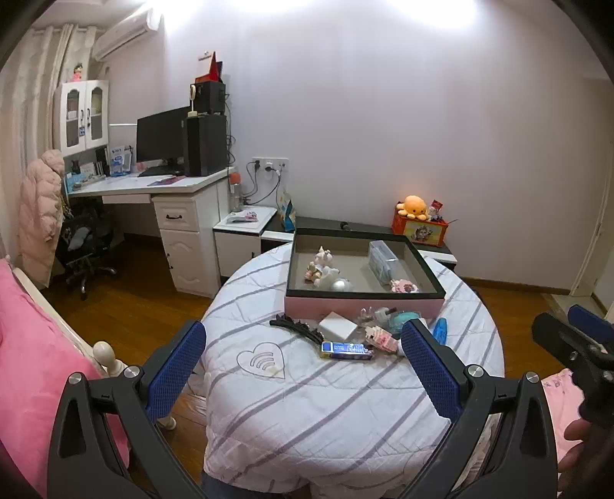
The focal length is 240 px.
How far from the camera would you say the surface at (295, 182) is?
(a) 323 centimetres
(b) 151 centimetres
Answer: (b)
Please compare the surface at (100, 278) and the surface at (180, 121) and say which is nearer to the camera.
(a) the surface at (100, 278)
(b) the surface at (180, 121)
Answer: (b)
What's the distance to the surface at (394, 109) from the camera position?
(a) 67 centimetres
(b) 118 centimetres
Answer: (b)
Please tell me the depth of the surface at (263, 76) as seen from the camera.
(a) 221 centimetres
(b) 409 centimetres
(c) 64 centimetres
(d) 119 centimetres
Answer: (d)
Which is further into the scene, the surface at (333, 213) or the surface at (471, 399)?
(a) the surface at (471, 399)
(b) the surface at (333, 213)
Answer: (b)
